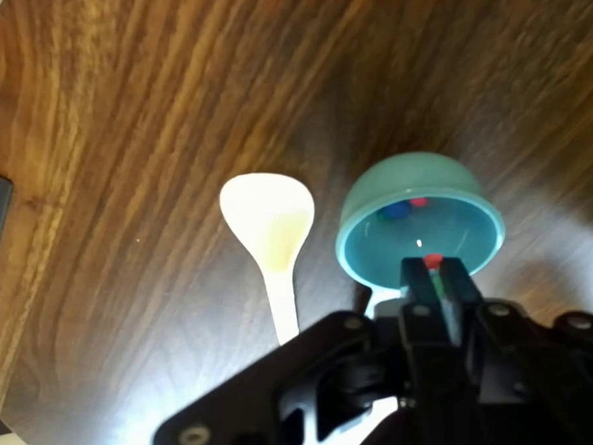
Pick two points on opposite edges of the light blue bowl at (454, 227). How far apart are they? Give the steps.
True size: about 5.3 cm
Edges: (338, 233), (490, 203)
Size in the image = sqrt((490 - 338)^2 + (233 - 203)^2) = 155 px
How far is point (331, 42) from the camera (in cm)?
15.9
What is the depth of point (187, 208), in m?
0.204
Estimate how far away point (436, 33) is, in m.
0.159
